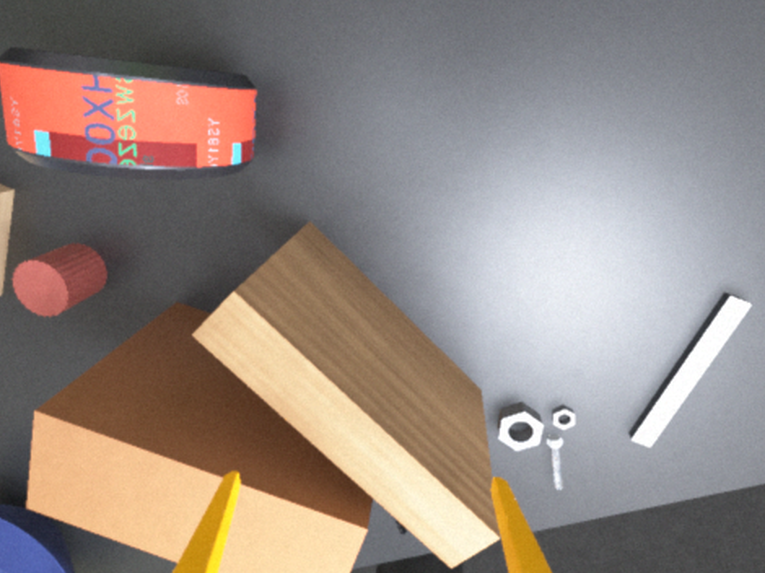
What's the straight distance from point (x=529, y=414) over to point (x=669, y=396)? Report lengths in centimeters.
6 centimetres

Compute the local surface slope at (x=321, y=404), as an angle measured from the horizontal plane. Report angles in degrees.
0 deg

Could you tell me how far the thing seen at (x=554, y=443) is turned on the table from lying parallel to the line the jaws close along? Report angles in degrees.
78 deg

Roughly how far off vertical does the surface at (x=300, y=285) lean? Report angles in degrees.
0 deg

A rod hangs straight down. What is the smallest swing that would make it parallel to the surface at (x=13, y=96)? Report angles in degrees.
61 deg

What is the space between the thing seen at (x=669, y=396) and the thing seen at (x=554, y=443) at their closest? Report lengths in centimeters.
3 centimetres

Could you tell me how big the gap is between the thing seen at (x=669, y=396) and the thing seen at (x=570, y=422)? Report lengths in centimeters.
3 centimetres

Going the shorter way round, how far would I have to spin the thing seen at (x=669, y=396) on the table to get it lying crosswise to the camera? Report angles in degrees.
69 deg

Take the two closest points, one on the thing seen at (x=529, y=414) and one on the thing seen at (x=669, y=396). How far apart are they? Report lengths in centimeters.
4 centimetres

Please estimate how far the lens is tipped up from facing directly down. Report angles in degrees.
21 deg

